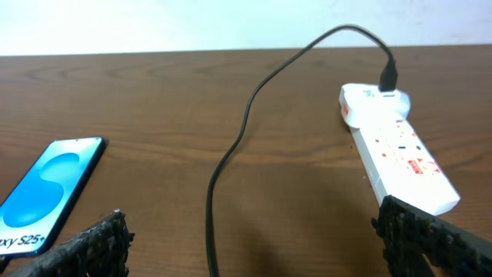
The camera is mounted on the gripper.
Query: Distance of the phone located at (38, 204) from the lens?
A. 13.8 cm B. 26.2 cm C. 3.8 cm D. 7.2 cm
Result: B. 26.2 cm
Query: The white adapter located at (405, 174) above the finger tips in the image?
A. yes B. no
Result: A. yes
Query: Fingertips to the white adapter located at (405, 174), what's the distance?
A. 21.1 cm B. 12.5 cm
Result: A. 21.1 cm
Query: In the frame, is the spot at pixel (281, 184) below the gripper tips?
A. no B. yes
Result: A. no
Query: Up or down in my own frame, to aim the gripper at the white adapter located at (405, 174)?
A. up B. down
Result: B. down
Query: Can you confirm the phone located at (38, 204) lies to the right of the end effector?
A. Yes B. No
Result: B. No
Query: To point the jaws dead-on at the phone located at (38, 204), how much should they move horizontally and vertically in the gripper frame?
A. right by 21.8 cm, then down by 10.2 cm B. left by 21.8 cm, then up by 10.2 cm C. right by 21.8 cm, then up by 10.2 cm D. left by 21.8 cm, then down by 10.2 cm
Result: D. left by 21.8 cm, then down by 10.2 cm
